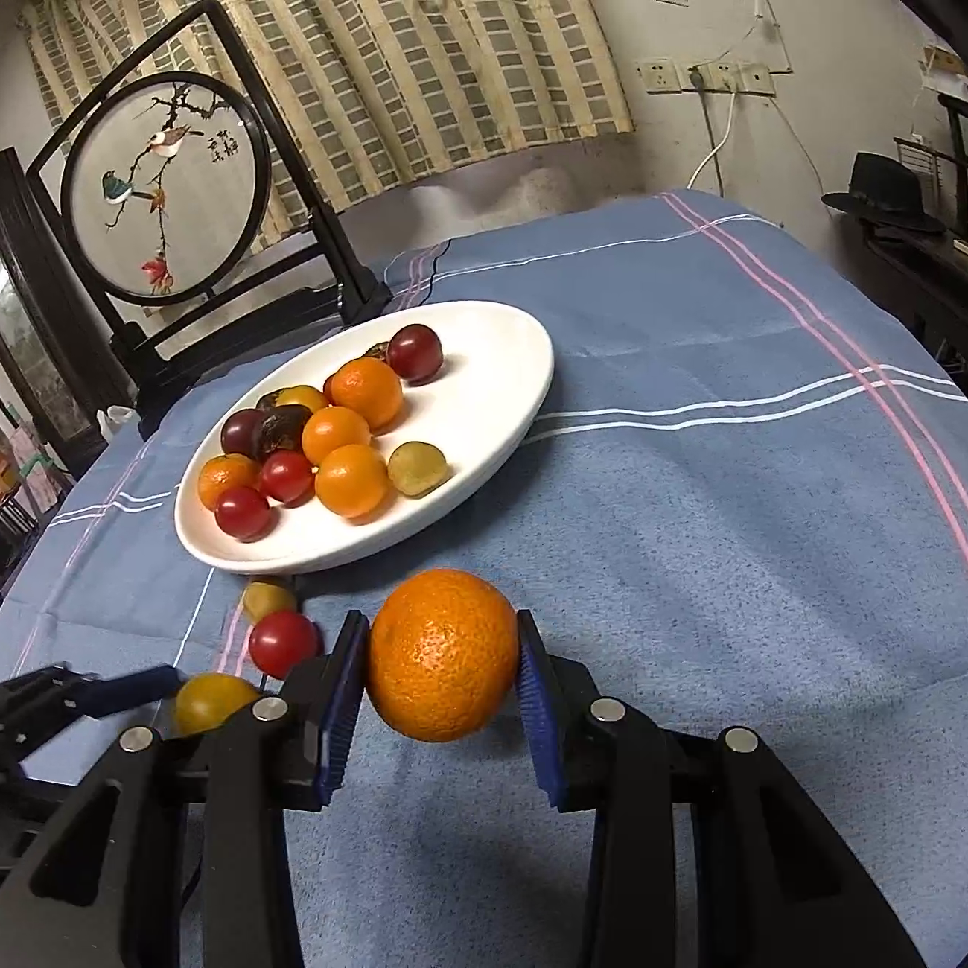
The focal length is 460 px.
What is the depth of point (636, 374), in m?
0.24
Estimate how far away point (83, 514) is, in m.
0.43
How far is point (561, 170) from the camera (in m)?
0.82
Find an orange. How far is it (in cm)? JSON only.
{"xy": [444, 653], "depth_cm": 9.5}
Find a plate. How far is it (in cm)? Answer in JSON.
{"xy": [481, 404], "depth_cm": 26.2}
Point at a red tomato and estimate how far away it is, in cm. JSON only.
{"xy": [282, 639], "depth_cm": 17.2}
